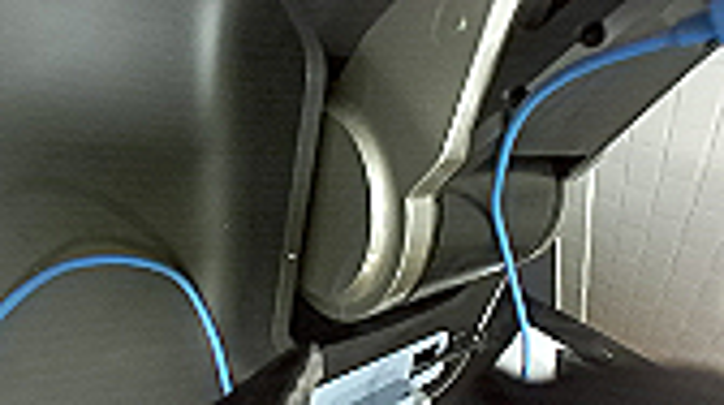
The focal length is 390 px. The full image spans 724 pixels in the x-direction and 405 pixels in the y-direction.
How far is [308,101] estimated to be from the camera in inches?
7.34

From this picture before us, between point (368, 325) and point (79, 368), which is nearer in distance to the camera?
point (79, 368)

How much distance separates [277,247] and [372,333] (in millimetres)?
134

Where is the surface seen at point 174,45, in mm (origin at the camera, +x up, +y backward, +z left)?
(79, -181, 86)

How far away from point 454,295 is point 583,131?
0.172 metres

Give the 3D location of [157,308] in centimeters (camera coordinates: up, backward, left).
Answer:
(-5.0, -20.5, 10.6)

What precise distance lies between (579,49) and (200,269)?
0.204 metres

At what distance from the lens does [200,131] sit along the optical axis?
19.7cm

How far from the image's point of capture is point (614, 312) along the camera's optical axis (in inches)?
60.64

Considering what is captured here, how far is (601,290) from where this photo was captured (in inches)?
59.70

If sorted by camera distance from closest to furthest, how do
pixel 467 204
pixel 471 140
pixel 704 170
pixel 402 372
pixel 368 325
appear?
pixel 471 140 → pixel 467 204 → pixel 368 325 → pixel 402 372 → pixel 704 170

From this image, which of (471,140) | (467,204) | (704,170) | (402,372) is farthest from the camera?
(704,170)

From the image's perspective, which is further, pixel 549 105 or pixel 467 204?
pixel 467 204

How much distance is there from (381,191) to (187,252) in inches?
4.40

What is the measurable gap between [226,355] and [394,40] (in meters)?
0.199

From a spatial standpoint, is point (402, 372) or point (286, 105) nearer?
point (286, 105)

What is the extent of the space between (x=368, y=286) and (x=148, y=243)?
11.3 centimetres

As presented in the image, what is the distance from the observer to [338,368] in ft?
0.949

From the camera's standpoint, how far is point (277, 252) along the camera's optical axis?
21.3cm

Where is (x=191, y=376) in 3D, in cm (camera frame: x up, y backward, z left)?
(-9.8, -23.1, 9.9)

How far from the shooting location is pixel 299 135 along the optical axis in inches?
7.52

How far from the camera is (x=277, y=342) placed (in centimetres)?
22.8

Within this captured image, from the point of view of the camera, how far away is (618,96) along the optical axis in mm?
186
